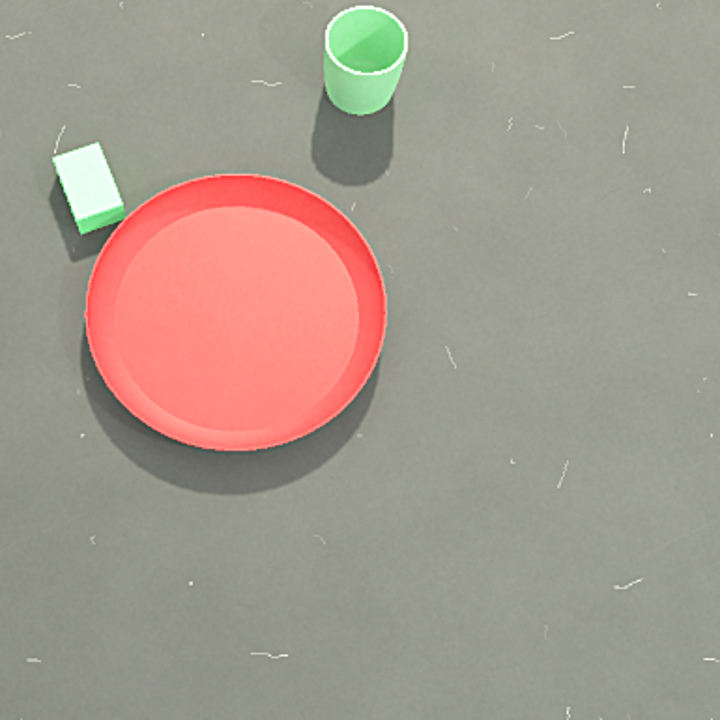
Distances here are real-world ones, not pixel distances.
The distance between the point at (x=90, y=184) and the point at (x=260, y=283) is 0.111 meters.
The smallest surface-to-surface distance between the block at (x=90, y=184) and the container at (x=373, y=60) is 0.137 meters.
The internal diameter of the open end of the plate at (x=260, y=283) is 0.160 meters.
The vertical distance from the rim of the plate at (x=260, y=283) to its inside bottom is 0.012 meters.
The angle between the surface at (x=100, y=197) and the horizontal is 0°.
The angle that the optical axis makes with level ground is 69°.
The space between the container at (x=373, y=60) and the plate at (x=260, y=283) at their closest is 0.064 meters.
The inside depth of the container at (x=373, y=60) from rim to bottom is 0.041 meters.
